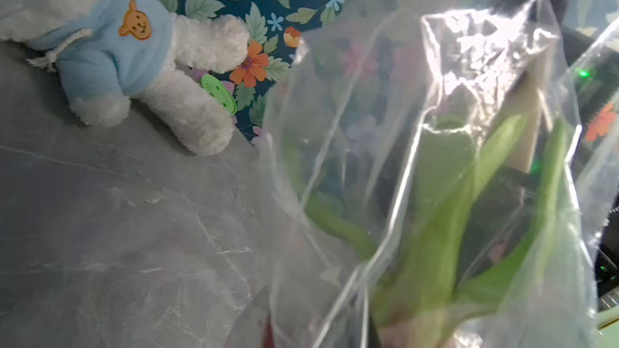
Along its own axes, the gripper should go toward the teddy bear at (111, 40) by 9.5 inches left and 1.0 inches up.
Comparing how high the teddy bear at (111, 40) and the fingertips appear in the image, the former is higher.
